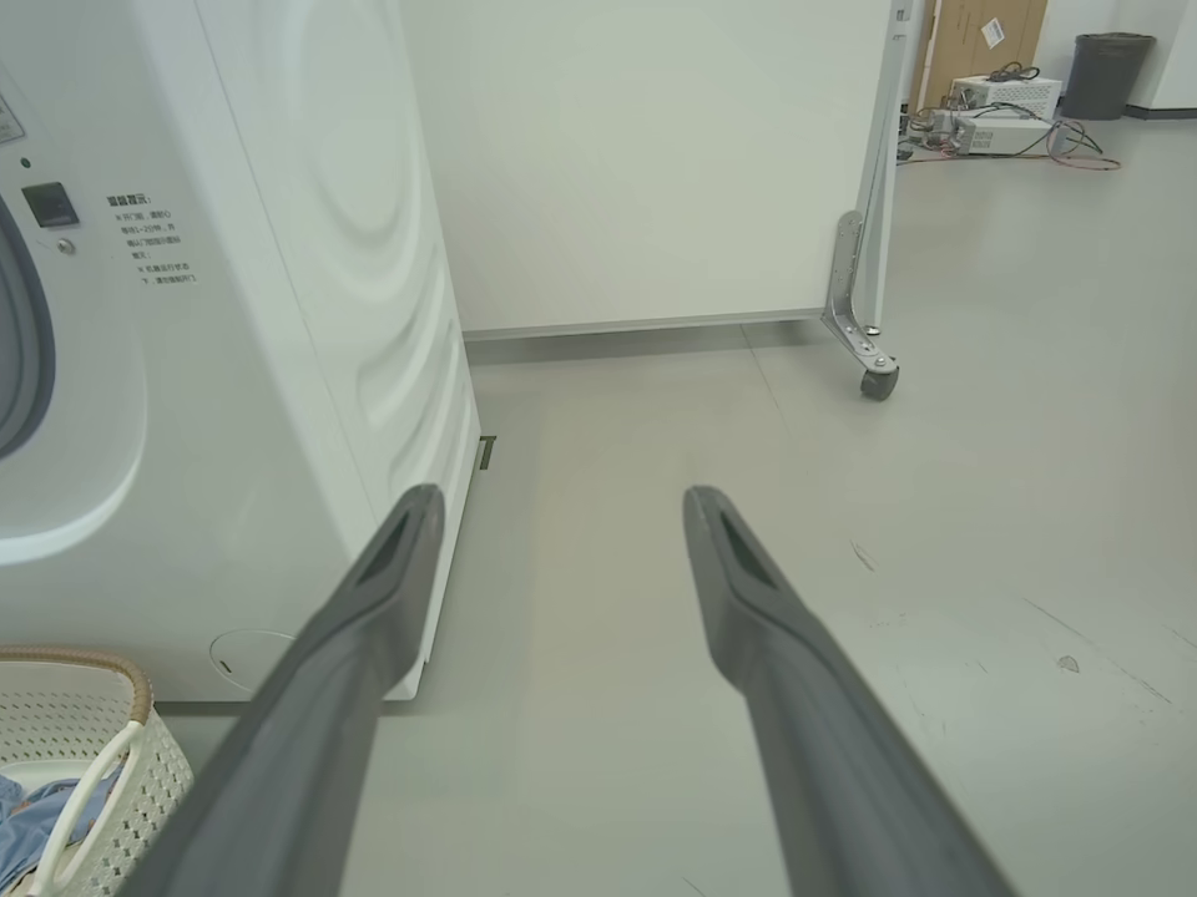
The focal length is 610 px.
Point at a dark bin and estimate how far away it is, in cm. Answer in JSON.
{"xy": [1107, 60], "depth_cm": 203.5}
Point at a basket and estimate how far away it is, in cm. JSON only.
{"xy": [33, 714], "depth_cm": 53.6}
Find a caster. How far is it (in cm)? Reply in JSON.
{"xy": [874, 381], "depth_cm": 89.1}
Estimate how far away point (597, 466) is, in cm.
86.0
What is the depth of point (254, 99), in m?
0.34
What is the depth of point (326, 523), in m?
0.42
